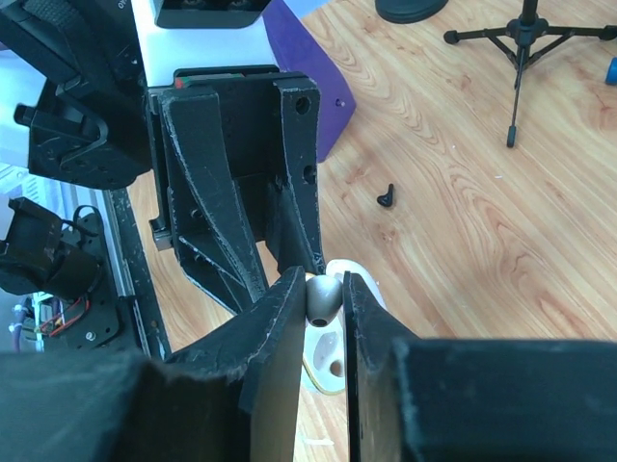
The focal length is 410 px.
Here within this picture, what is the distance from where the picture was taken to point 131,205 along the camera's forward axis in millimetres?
605

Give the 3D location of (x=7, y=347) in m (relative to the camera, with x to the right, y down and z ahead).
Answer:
(-0.381, 0.149, 0.553)

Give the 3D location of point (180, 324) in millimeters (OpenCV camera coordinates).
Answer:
(-145, 108, 486)

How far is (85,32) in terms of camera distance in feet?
0.693

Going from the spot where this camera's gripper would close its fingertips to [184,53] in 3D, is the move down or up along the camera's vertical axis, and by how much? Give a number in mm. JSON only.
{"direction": "up", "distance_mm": 93}

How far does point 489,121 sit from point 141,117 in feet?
1.238

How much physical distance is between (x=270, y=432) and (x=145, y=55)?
16.1 cm

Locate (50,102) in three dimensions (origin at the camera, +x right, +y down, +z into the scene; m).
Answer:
(-0.158, -0.079, 0.266)

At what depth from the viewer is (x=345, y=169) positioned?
1.658 ft

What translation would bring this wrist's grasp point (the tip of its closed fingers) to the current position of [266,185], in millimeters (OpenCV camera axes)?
(-28, -41, 73)

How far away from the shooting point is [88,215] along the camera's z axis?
61.0 centimetres

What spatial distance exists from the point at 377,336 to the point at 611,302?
0.367 m

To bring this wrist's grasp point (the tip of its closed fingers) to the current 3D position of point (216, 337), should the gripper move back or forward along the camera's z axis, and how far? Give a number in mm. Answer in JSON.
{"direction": "back", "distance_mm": 61}

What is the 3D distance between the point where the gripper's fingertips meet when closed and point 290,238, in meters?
0.061

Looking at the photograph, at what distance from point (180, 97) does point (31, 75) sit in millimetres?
164

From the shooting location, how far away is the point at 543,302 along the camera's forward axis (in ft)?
1.196

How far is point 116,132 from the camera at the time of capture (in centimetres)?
26.6

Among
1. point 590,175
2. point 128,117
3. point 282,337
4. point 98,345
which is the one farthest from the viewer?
point 98,345

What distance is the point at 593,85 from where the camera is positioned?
44.1cm

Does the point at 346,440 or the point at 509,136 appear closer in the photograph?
the point at 346,440

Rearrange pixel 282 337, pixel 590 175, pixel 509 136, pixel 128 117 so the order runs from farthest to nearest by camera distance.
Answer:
pixel 509 136
pixel 590 175
pixel 128 117
pixel 282 337

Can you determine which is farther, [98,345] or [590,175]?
[98,345]

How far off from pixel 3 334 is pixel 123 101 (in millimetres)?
471

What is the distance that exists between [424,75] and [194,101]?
0.441 meters

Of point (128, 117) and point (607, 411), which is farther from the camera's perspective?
point (128, 117)

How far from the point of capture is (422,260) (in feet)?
1.385

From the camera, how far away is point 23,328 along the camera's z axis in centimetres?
56.1
